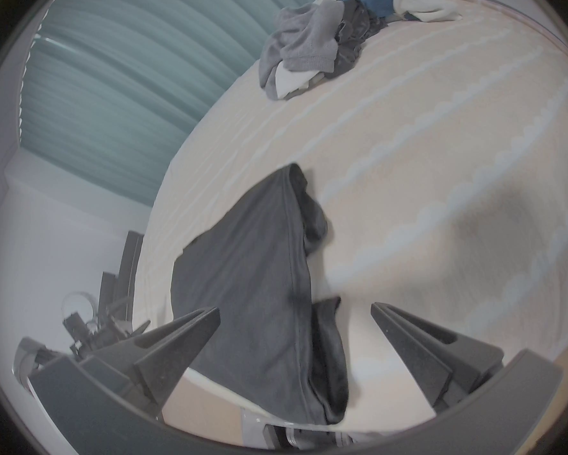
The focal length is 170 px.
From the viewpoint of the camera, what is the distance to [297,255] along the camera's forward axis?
5.38 inches

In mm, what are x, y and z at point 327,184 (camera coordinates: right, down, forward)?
(43, -42, 159)

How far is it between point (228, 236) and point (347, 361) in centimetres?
18.5

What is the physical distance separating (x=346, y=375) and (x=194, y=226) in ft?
1.21

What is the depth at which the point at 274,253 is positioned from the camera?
0.16 metres

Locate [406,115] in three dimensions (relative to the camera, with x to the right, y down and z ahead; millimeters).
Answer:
(120, -110, 120)

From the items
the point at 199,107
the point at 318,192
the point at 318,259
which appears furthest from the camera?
the point at 199,107

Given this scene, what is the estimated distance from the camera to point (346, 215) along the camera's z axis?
0.14 m

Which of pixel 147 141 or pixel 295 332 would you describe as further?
pixel 147 141

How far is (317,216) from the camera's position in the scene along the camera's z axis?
146 mm

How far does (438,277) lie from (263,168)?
23.7 cm

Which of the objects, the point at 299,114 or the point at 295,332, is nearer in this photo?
the point at 295,332

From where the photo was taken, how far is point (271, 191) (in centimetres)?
17.6

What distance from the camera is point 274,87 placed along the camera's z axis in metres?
0.28

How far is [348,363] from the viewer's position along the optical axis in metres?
0.10

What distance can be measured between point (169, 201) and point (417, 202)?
82.6 cm

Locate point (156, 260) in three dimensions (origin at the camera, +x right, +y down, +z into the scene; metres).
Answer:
(-0.473, 0.123, 0.524)

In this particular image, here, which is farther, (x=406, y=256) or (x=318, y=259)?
(x=318, y=259)

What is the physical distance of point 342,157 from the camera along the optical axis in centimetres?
15.6

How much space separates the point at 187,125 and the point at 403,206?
185.0cm

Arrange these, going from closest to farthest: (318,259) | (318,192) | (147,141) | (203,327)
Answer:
(203,327), (318,259), (318,192), (147,141)

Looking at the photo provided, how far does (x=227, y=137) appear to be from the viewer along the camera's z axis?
16.03 inches

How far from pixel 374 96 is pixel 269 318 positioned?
266mm
